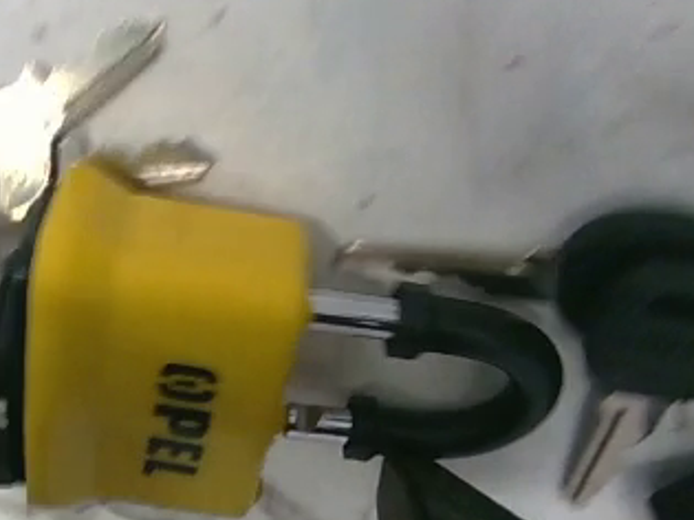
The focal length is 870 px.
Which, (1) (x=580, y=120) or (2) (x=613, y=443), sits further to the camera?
(2) (x=613, y=443)

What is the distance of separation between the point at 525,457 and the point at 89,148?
3.41 inches

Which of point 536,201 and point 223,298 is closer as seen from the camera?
point 223,298

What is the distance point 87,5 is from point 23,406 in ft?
0.175

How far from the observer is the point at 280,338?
0.106 meters

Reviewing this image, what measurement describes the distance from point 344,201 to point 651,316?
4.3 centimetres

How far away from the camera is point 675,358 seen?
121mm

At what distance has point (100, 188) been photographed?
10.9cm

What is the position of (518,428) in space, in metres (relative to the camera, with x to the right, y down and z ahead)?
(0.026, 0.026, 0.135)

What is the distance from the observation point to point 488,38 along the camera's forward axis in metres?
0.115

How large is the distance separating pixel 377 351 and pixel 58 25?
0.067 metres

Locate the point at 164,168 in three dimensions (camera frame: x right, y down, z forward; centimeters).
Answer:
(-2.6, -1.3, 12.3)

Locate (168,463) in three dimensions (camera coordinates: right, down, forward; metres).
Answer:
(-0.025, 0.029, 0.118)

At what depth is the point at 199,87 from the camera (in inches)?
4.63

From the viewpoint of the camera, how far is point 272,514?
157mm

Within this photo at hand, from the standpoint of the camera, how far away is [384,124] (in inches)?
4.73

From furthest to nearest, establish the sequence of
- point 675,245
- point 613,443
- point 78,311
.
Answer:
point 613,443 > point 675,245 > point 78,311

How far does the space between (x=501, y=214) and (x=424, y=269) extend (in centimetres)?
1.3

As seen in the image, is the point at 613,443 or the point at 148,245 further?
the point at 613,443

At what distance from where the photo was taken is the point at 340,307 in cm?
11.7

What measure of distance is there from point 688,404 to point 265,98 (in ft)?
0.267

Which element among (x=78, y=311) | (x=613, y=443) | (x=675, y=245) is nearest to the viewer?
(x=78, y=311)

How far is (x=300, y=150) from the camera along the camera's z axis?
0.122 m
